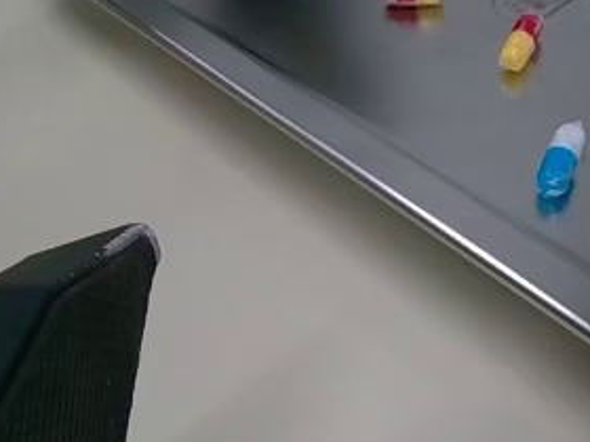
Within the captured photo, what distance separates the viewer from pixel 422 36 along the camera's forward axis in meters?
0.236

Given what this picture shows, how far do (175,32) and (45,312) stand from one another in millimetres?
155

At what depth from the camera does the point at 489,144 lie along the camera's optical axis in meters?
0.201

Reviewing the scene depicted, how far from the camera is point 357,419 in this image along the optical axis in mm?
157

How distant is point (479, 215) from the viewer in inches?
6.11

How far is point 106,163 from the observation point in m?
0.224

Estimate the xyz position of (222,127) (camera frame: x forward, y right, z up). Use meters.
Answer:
(0.225, -0.019, 0.025)

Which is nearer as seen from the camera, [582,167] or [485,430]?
[485,430]

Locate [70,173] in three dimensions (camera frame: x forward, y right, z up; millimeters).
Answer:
(224, -59, 12)

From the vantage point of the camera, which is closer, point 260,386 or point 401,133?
point 260,386

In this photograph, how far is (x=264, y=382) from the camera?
16.7cm

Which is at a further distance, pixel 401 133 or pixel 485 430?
pixel 401 133

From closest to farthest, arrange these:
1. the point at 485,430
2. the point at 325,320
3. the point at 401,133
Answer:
the point at 485,430 < the point at 325,320 < the point at 401,133

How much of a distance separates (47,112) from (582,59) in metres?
0.152

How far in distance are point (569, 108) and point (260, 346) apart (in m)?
0.100

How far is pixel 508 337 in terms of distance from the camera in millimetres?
162

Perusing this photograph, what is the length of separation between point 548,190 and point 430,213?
1.54 inches

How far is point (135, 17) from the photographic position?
225mm

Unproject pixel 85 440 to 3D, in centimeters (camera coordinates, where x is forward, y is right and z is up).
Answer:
(8.0, -2.0, -2.1)

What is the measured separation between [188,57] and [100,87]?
5.0 centimetres

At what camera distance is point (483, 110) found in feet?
0.687

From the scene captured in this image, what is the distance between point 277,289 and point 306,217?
0.070ft

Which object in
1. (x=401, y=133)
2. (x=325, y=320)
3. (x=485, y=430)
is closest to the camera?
(x=485, y=430)
